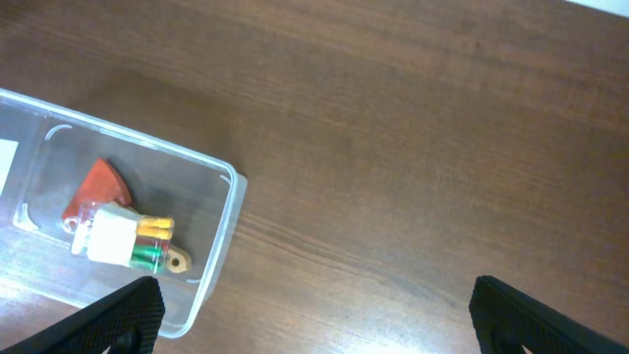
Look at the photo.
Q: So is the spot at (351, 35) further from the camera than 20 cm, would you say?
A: Yes.
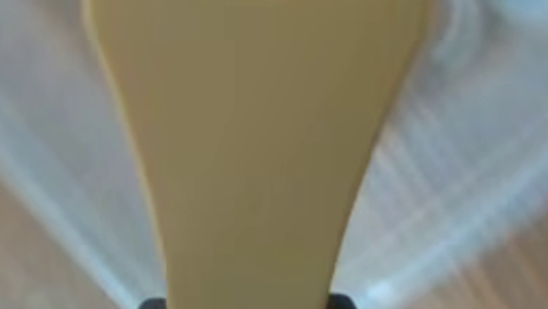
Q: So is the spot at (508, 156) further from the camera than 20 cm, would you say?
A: Yes.
